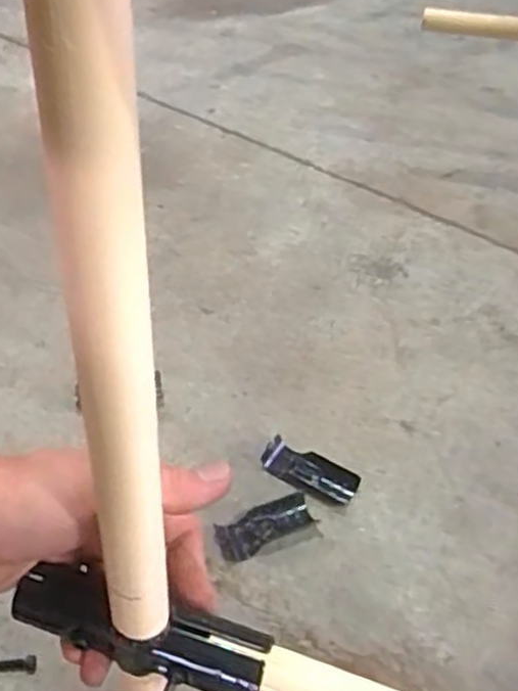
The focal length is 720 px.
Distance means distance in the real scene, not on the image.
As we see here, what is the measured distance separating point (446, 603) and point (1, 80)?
1079mm

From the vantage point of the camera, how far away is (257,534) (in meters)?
0.591

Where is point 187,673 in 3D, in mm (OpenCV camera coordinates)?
(-35, 157, 359)

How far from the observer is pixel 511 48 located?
1418mm

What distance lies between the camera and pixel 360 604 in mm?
563

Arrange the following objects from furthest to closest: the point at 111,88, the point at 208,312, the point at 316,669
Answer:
the point at 208,312 → the point at 316,669 → the point at 111,88

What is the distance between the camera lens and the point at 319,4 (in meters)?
1.592

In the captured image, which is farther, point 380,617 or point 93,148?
point 380,617

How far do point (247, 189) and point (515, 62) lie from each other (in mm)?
764

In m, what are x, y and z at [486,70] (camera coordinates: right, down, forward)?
(0.441, -0.534, 1.376)

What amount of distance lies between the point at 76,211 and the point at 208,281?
2.058 feet

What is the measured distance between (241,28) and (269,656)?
134.1 centimetres

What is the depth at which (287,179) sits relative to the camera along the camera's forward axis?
993mm

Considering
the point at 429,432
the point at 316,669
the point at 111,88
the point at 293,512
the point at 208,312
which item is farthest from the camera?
the point at 208,312

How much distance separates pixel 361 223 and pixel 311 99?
0.386 m

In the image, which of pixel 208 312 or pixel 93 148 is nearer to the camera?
pixel 93 148

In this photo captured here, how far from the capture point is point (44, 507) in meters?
0.315

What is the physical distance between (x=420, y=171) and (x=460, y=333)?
0.355 meters

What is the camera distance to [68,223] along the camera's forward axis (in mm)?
202

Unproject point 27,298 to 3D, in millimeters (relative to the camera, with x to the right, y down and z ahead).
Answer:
(-251, -50, 764)

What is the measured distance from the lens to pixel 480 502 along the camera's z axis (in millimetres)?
638

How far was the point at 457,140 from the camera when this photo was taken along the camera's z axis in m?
1.131

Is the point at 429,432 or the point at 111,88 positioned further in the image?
the point at 429,432
